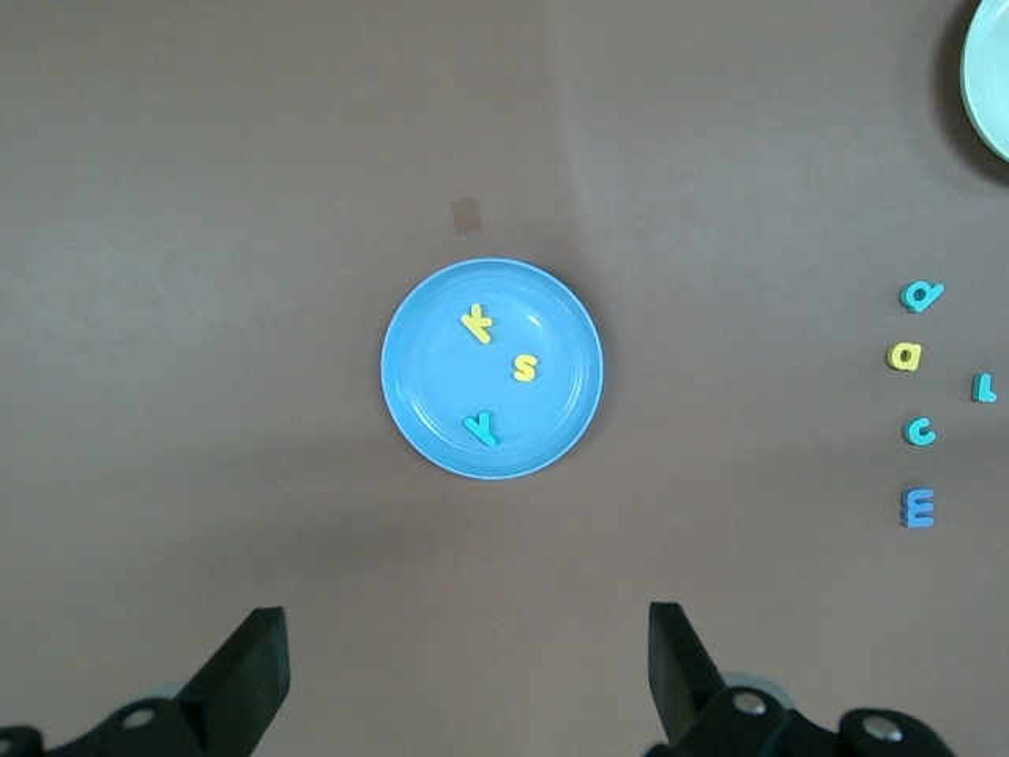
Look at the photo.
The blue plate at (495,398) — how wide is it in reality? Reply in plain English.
The blue plate at (495,398) is roughly 19.7cm across.

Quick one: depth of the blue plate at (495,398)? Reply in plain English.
The blue plate at (495,398) is at a depth of 56.4cm.

